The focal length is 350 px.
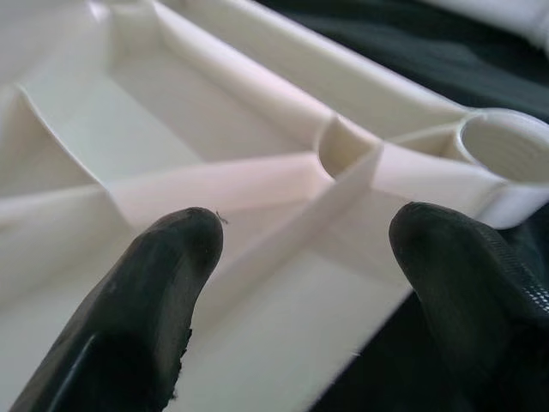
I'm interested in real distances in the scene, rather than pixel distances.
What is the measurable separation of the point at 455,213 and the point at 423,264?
15 mm

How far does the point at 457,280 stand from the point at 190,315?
0.058 meters

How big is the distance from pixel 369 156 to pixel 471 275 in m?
0.122

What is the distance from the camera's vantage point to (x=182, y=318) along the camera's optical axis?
71mm

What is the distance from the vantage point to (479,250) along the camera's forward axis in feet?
0.224

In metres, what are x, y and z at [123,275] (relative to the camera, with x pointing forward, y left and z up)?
(0.063, 0.029, -0.014)

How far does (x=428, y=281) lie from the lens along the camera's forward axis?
0.077 meters

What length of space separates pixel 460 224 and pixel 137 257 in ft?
0.227

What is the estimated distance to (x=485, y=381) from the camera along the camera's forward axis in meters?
0.061

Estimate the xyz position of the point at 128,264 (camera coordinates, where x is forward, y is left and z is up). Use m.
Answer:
(0.066, 0.029, -0.012)

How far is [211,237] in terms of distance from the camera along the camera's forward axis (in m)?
0.089

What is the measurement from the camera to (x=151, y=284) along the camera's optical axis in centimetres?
6.3

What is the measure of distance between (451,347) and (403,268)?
0.088 feet

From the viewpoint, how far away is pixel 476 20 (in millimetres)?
309

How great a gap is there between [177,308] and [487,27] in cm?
35.9

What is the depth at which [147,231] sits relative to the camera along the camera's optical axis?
0.083 m

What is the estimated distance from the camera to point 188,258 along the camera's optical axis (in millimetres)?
73

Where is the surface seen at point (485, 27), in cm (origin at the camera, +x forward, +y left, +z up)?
(30.6, -18.1, 15.2)
